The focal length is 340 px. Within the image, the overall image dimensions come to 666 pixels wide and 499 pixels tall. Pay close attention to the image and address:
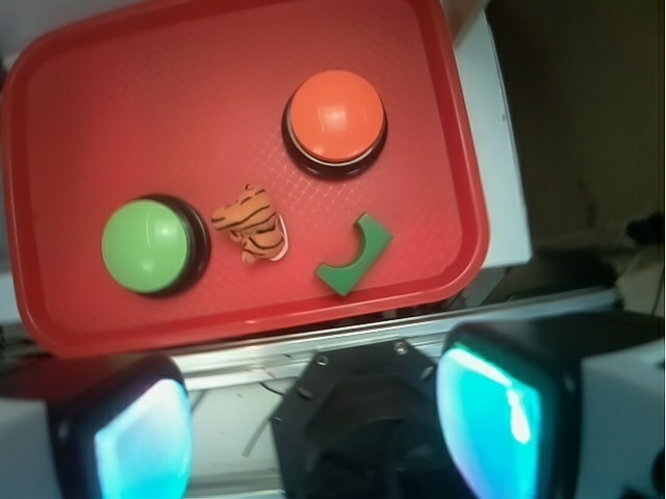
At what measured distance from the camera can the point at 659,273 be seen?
26.7cm

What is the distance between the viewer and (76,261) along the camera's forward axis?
29.5 cm

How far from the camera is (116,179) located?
29.6 centimetres

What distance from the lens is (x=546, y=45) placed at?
0.873 feet

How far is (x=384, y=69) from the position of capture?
0.30m

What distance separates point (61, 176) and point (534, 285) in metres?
0.43

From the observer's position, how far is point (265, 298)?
289 mm

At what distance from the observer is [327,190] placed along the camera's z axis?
0.29 m

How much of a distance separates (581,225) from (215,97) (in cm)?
33.4

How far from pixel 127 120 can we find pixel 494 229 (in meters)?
0.34

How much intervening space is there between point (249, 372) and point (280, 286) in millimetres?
76

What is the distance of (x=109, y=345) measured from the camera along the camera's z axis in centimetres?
28.3

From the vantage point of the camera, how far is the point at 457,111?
27.8 centimetres

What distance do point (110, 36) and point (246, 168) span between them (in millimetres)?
186

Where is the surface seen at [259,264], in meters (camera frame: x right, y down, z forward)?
(-0.048, 0.008, 0.290)

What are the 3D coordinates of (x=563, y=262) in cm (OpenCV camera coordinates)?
(21.5, 0.7, 28.7)

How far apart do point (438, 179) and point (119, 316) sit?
0.988 feet

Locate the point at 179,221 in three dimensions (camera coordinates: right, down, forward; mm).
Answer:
(-104, -25, 258)
